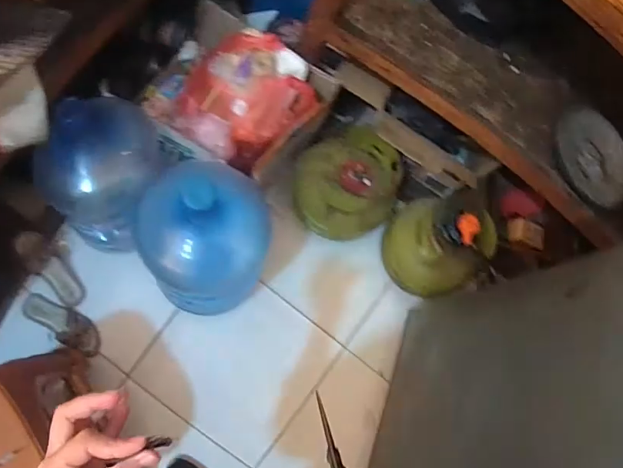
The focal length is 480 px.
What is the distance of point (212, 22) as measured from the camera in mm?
1111

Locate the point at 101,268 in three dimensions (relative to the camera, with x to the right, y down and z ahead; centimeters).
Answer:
(-107.6, 14.4, 226.8)

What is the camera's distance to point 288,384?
48.09 inches

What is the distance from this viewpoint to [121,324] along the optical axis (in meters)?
1.14

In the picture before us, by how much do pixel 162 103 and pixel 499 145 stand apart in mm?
839

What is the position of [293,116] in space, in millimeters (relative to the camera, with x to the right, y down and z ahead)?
(-40, -277, 1087)

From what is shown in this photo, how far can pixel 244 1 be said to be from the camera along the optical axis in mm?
1344

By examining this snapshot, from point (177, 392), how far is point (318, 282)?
0.48 m

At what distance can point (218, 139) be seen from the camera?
0.97 metres

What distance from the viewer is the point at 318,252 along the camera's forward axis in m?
1.33

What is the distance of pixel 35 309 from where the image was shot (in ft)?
3.52

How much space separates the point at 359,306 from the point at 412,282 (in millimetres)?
178

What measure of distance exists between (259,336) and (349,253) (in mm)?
417

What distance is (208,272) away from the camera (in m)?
0.94

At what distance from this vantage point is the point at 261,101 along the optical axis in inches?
39.30

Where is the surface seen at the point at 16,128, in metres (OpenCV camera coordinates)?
(-0.503, -0.209, 0.698)
